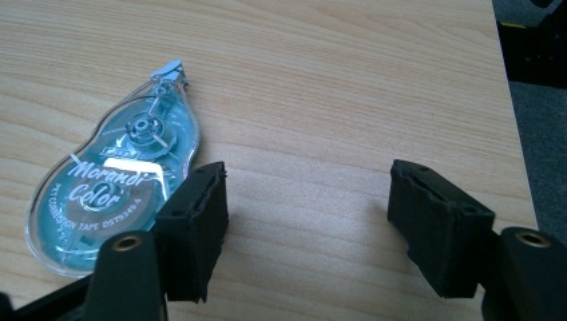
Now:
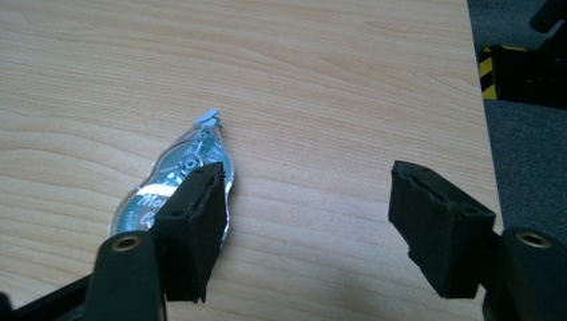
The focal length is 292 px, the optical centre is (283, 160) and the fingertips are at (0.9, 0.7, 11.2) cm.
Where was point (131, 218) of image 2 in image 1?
[57, 192]
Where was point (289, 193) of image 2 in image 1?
[268, 162]
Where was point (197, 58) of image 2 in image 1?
[162, 6]
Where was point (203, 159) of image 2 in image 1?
[160, 121]
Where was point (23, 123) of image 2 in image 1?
out of view
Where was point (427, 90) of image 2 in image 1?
[436, 42]
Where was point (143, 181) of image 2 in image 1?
[80, 146]
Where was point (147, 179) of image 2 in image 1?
[85, 144]
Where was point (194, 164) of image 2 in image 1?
[146, 125]
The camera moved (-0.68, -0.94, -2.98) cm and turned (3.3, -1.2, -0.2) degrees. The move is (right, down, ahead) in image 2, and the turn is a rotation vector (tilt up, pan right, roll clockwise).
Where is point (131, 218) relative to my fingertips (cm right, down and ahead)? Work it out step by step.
Match in image 1: (57, 192)
Lens distortion: small
Corrected for the turn = (57, 192) rotated by (-3.3, 1.2, 0.2) degrees = (65, 208)
Parallax in x = 65 - 131 = -66 px
Pixels from centre = 65 - 283 = -218 px
Depth = (focal length · move right - pixels from centre · move ahead) / parallax = (292 · (-0.68) - (-218) · (-2.98)) / (-66) = (-198.56 - 649.64) / (-66) = -848.2 / (-66) = 12.9 cm
Right of the camera = (x - centre x) · depth / focal length = (131 - 283) · 12.9 / 292 = -6.7 cm
Down from the camera = (y - centre y) · depth / focal length = (218 - 160) · 12.9 / 292 = 2.6 cm
Offset = (right, down, depth) - fingertips = (-6.7, 2.6, 12.9) - (0.9, 0.7, 11.2) = (-7.6, 1.9, 1.7) cm
Between the fingers? no
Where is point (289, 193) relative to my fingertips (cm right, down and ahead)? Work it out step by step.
Match in image 1: (268, 162)
Lens distortion: small
Corrected for the turn = (268, 162) rotated by (-3.3, 1.2, 0.2) degrees = (274, 179)
Parallax in x = 274 - 289 = -15 px
Pixels from centre = 274 - 283 = -9 px
Depth = (focal length · move right - pixels from centre · move ahead) / parallax = (292 · (-0.68) - (-9) · (-2.98)) / (-15) = (-198.56 - 26.82) / (-15) = -225.38 / (-15) = 15.0 cm
Right of the camera = (x - centre x) · depth / focal length = (289 - 283) · 15.0 / 292 = 0.3 cm
Down from the camera = (y - centre y) · depth / focal length = (193 - 160) · 15.0 / 292 = 1.7 cm
Offset = (right, down, depth) - fingertips = (0.3, 1.7, 15.0) - (0.9, 0.7, 11.2) = (-0.6, 1.0, 3.8) cm
Between the fingers? no
